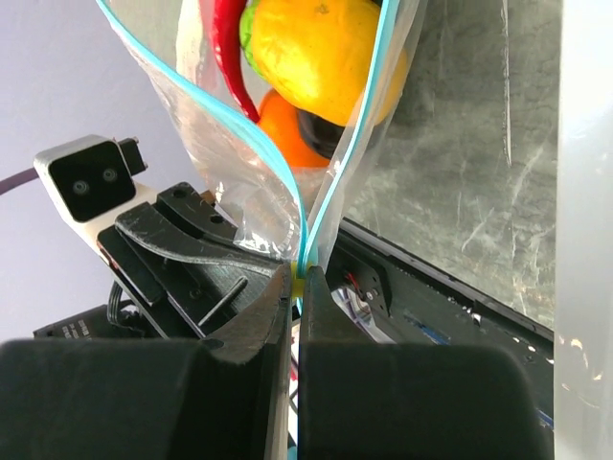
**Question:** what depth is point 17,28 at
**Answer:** 0.488 m

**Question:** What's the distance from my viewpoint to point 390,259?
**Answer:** 0.377 m

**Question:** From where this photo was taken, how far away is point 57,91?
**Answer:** 0.527 m

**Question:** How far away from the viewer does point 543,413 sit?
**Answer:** 0.267 m

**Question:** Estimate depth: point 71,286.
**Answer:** 0.614 m

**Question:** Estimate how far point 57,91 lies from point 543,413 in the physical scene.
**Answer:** 0.672 m

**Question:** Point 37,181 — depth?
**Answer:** 0.547 m

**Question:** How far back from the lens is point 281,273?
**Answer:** 0.132 m

